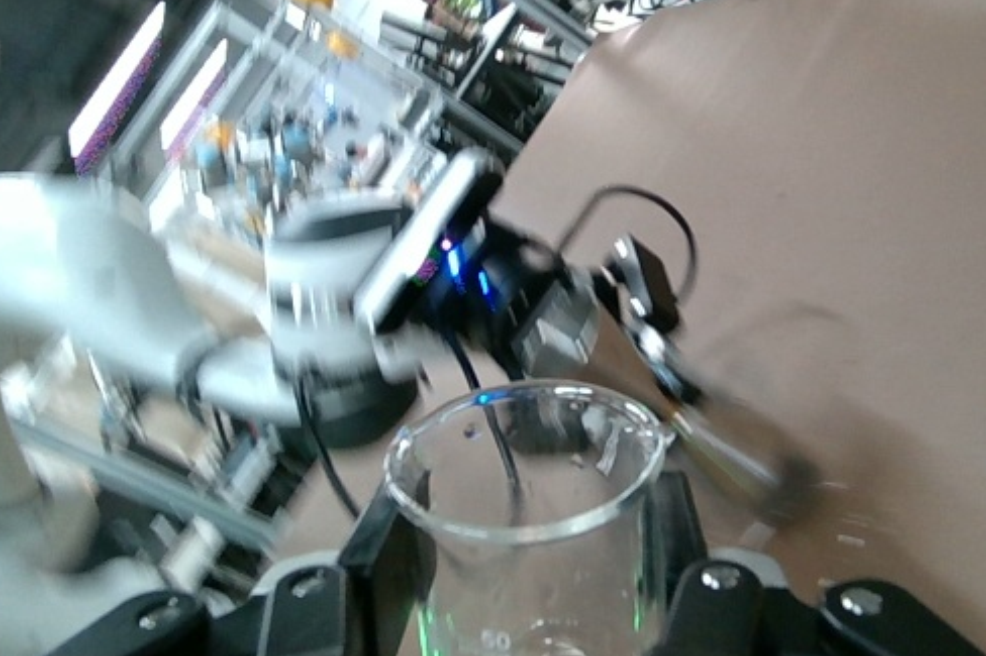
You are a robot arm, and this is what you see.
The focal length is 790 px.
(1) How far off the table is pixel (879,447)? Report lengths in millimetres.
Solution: 0
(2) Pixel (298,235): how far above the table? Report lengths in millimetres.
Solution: 277
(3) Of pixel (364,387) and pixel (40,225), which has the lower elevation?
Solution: pixel (364,387)
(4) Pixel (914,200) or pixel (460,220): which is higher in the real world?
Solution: pixel (460,220)
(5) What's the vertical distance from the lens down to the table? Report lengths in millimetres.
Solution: 280
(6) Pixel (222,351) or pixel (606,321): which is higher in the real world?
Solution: pixel (222,351)
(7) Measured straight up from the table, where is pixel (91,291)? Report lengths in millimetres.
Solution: 376
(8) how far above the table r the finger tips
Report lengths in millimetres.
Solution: 209
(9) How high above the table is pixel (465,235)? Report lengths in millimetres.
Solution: 208
